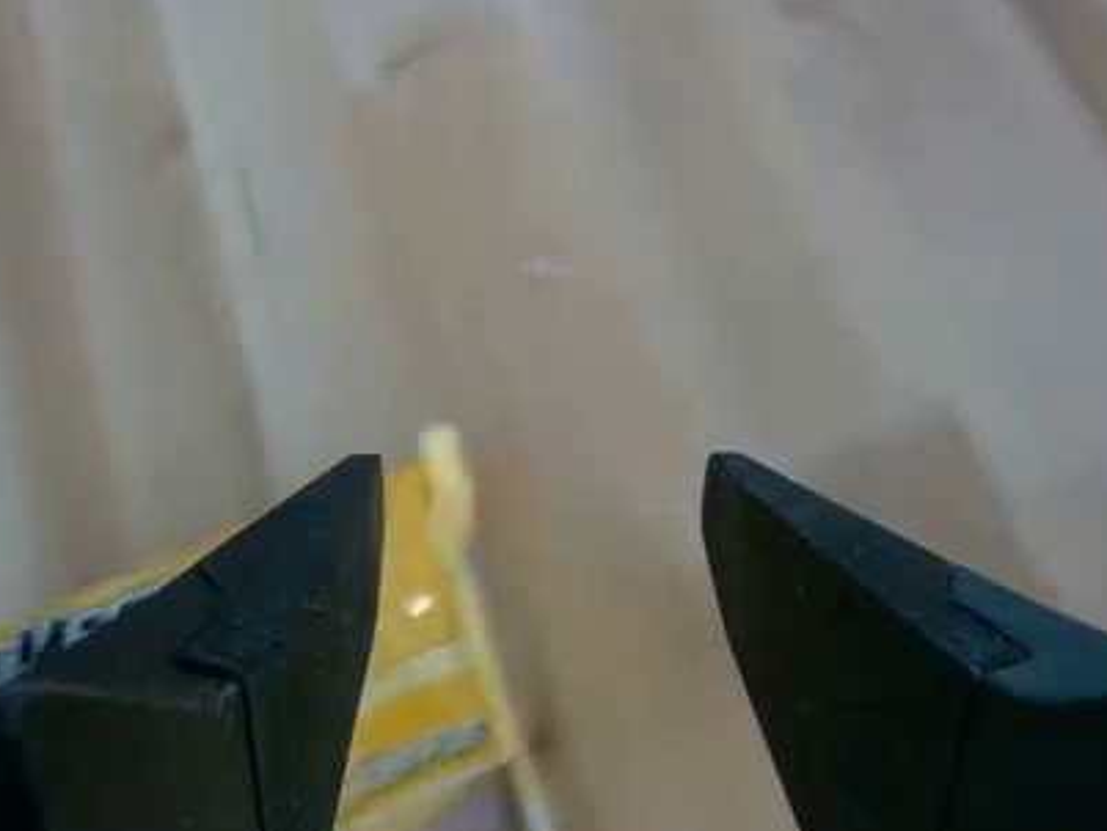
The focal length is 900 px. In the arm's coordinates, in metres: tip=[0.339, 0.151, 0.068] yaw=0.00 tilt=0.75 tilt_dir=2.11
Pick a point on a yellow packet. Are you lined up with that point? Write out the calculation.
Yellow packet: at (439, 736)
Where the gripper would land if it went straight down: (697, 541)
Offset right in the image: about -0.039 m
Offset up in the image: about -0.034 m
Image right, in the arm's axes = (cos(yaw), sin(yaw)) = (cos(0.00), sin(0.00)) = (1.000, 0.000)
Image up, in the arm's axes = (-sin(yaw), cos(yaw)) = (0.000, 1.000)
Move = offset right * image right + offset up * image up = -0.039 * (1.000, 0.000) + (-0.034) * (0.000, 1.000) = (-0.039, -0.034) m
Goal = tip + move = (0.339, 0.151) + (-0.039, -0.034) = (0.300, 0.117) m
Length of the move = sqrt((-0.039)^2 + (-0.034)^2) = 0.052 m
Lined up (within 0.02 m)? 0.052 >= 0.02, so no
